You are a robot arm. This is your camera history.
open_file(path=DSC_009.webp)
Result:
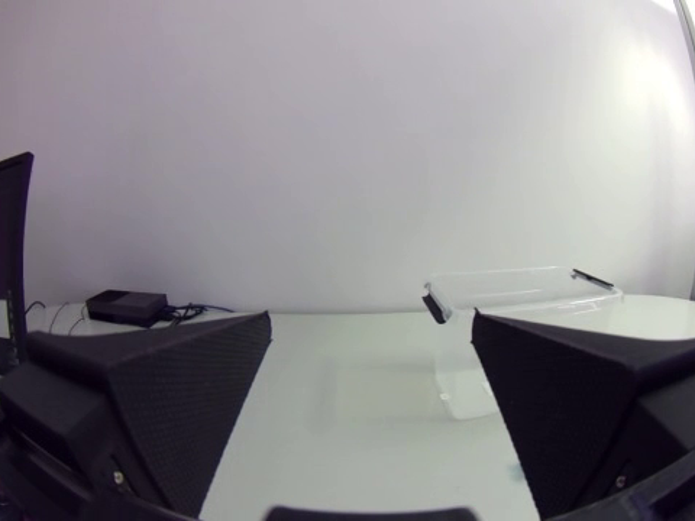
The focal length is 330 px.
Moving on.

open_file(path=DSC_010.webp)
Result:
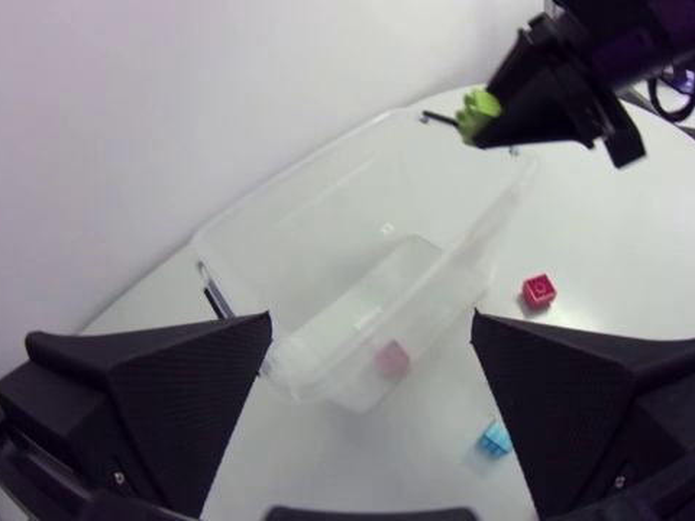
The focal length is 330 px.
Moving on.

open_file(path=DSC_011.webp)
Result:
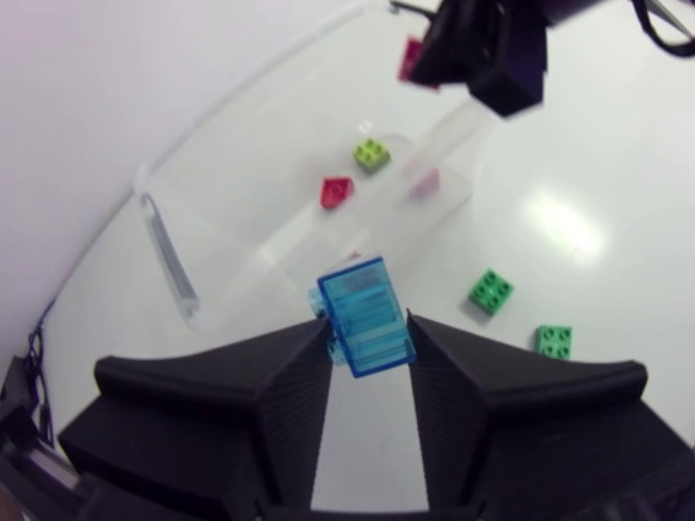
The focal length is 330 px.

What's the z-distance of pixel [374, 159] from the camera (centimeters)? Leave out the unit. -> 35.6
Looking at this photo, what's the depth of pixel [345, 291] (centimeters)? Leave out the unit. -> 10.2
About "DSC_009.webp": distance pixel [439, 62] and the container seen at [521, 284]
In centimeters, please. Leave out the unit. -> 57.5
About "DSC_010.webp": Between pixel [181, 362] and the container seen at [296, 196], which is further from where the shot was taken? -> container seen at [296, 196]
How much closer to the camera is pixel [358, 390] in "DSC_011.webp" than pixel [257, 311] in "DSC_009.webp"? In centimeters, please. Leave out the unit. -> 55.9
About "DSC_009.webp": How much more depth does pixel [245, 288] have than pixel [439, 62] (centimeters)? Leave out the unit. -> 14.8
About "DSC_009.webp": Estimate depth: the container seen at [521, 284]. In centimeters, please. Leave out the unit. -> 51.7
